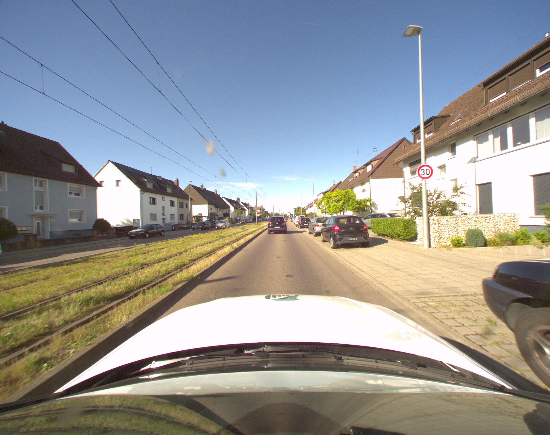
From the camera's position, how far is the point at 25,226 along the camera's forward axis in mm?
18309

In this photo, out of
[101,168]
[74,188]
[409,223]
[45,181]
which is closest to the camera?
[409,223]

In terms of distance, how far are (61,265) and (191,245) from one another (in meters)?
5.00

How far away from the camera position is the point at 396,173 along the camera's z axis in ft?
88.4

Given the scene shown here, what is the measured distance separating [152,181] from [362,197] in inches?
1412

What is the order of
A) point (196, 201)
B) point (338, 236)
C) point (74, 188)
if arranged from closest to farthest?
point (338, 236) < point (74, 188) < point (196, 201)

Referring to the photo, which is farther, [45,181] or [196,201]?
[196,201]

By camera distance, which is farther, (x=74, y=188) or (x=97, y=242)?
(x=74, y=188)

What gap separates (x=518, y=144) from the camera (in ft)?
34.0

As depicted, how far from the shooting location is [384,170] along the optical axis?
26990mm

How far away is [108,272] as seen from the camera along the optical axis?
5.90 m

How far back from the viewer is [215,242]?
40.3ft

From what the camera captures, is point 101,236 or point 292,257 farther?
point 101,236

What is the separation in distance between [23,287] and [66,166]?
26295mm

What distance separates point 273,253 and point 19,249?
17306 mm

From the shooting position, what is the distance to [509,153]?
417 inches

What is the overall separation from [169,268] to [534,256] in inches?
287

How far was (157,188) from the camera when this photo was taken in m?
39.1

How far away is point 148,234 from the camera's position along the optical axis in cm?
2050

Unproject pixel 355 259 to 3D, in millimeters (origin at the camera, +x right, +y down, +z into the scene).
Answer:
(2623, 1434, 7015)

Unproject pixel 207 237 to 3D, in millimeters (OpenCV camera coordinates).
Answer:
(-5705, 1666, 16421)

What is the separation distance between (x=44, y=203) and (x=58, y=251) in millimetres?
12712

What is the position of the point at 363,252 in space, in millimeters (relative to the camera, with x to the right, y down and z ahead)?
(3331, 1389, 8067)
